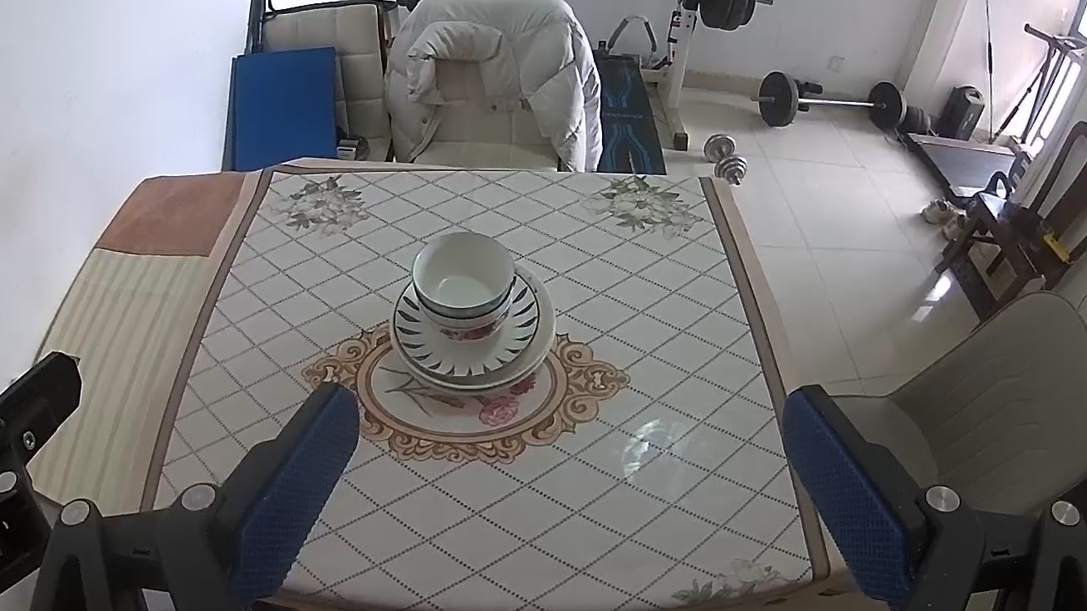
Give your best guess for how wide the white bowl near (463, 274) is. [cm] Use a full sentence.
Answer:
The physical width of the white bowl near (463, 274) comes out to 11.8 cm.
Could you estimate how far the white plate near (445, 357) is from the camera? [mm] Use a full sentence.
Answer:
The distance between the lens and the white plate near (445, 357) is 588 mm.
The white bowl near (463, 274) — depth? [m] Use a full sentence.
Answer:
Looking through the camera, the white bowl near (463, 274) is about 0.615 m away.
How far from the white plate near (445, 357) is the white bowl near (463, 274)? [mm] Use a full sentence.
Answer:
The white plate near (445, 357) lies at a distance from the white bowl near (463, 274) of about 103 mm.
